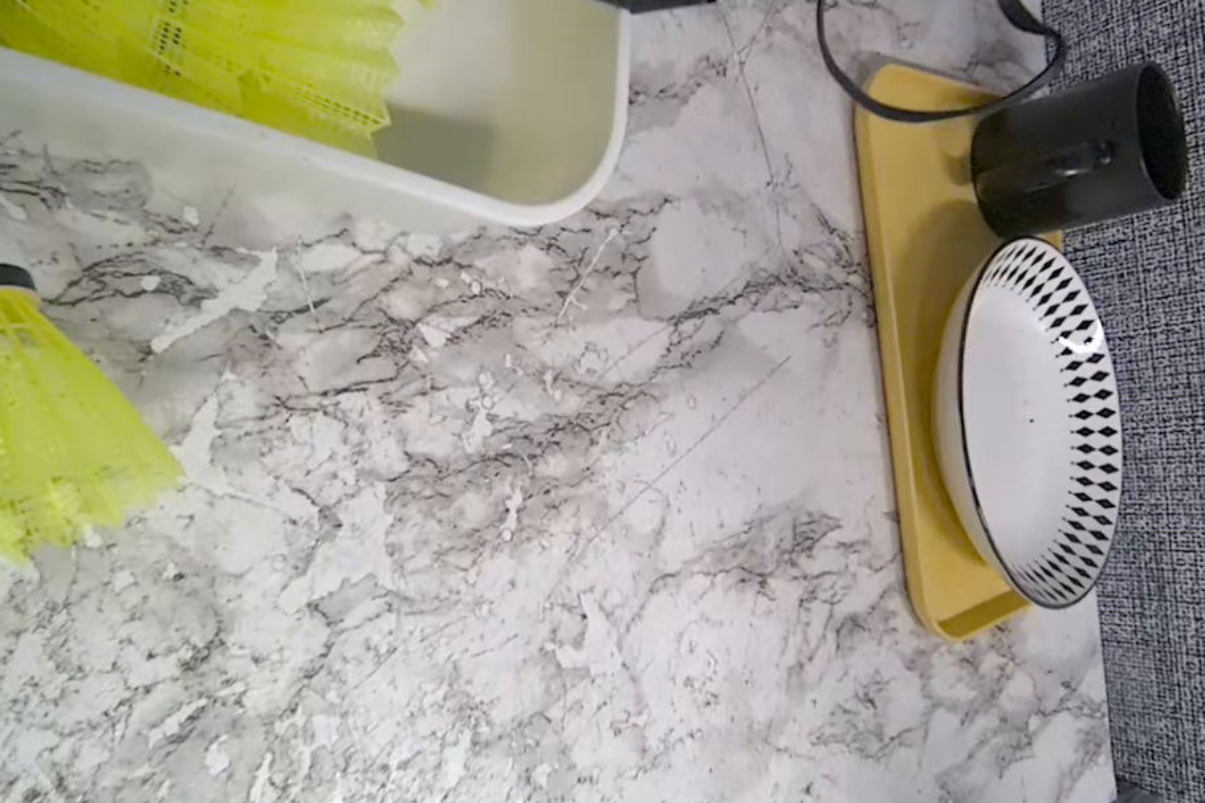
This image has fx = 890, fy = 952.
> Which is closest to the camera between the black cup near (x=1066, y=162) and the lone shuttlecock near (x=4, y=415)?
The lone shuttlecock is nearer.
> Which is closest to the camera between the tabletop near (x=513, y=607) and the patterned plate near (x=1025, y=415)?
The tabletop is nearer.
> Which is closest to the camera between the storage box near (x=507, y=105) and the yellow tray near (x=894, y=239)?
The storage box is nearer.
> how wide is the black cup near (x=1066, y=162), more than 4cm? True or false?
true
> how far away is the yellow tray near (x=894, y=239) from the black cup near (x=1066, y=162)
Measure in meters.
Straight line: 0.118m.
